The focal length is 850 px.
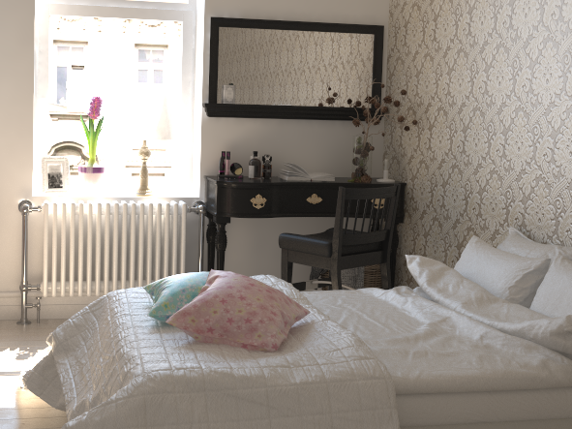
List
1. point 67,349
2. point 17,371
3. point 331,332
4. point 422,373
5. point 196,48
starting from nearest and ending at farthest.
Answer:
1. point 422,373
2. point 331,332
3. point 67,349
4. point 17,371
5. point 196,48

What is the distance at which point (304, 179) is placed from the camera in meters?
4.82

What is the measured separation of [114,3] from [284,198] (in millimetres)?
1543

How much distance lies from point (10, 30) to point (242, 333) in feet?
9.05

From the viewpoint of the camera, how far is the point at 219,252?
4.68 meters

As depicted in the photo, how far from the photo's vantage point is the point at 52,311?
477 cm

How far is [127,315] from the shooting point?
290 centimetres

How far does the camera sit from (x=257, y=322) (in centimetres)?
254

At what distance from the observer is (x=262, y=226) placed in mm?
5072

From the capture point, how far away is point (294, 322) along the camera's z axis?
109 inches

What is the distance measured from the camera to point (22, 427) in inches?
125

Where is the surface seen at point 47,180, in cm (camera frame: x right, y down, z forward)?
(-134, -19, 473)

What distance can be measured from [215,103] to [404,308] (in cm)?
209

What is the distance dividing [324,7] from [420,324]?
8.40 feet

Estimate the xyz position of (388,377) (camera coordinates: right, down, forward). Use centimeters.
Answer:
(27, 44, 235)

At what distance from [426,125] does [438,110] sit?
6.3 inches

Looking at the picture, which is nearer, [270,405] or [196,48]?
[270,405]

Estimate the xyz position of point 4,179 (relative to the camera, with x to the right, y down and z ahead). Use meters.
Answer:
(-1.56, -0.19, 4.62)

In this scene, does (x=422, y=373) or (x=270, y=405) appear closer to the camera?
(x=270, y=405)

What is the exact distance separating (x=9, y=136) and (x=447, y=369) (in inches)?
118

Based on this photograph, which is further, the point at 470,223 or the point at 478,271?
the point at 470,223

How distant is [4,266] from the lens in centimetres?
468

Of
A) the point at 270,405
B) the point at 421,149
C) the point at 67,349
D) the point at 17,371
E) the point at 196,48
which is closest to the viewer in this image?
the point at 270,405
